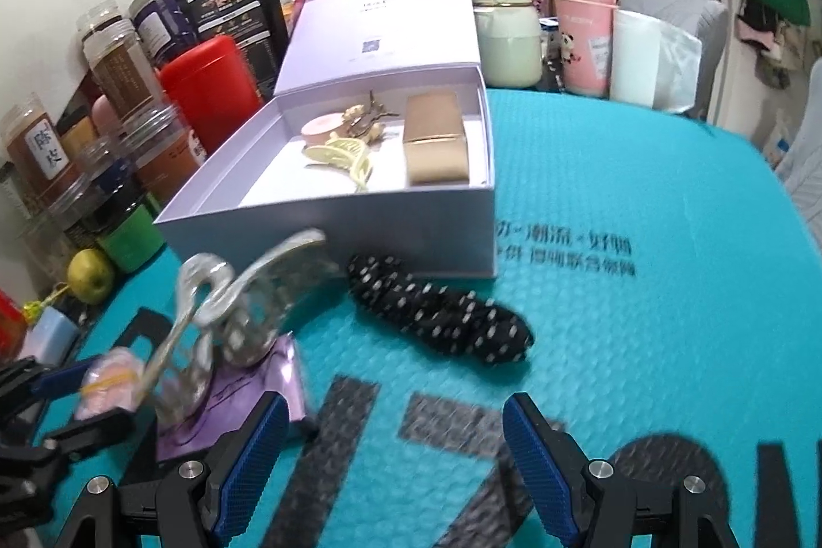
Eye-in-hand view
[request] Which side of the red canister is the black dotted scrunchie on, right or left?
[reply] right
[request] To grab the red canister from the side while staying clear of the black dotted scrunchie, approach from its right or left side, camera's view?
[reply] left
